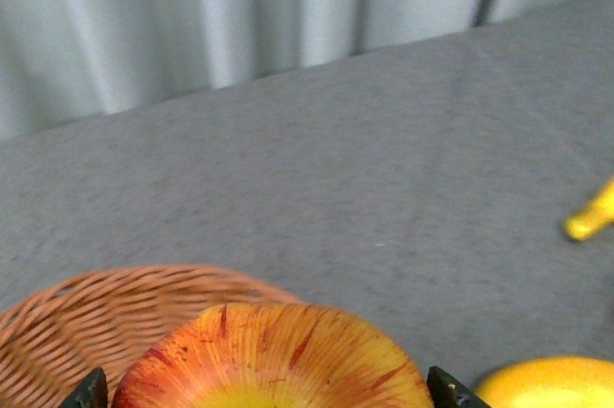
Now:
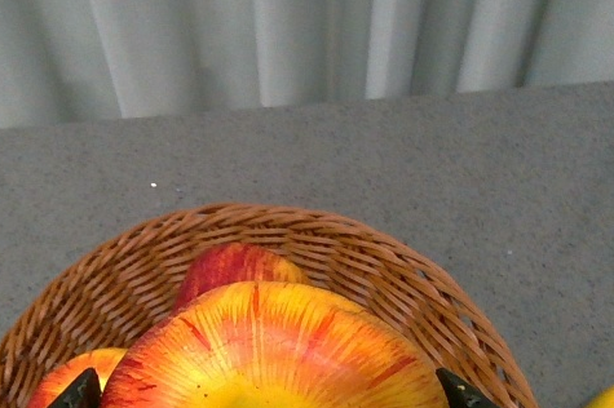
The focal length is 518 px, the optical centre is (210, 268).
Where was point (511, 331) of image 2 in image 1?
[394, 331]
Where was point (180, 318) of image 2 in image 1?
moved
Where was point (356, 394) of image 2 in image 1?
moved
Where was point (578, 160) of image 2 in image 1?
[422, 130]
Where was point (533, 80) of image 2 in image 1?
[368, 43]
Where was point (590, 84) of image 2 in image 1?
[418, 44]
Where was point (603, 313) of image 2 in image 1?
[468, 293]
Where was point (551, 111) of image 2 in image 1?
[390, 78]
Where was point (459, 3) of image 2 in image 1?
out of view
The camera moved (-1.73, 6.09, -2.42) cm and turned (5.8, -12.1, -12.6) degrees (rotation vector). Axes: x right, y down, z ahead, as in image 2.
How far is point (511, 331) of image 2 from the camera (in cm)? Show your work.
Same point in image 1: (394, 331)
Lens distortion: small
With the camera's turn undone = (394, 331) rotated by (-5.8, 12.1, 12.6) degrees = (507, 451)
Shift in y = 451 − 331 = 120 px
Pixels from centre = 451 − 268 = 183 px
Depth = (focal length × move down − pixels from centre × move ahead) / shift = (518 × 6.09 − 183 × (-2.42)) / 120 = (3154.62 − (-442.86)) / 120 = 3597.48 / 120 = 30.0 cm
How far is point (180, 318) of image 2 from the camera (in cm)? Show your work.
Same point in image 1: it moved, so can't triangulate
Estimated depth ≈ 9.1 cm
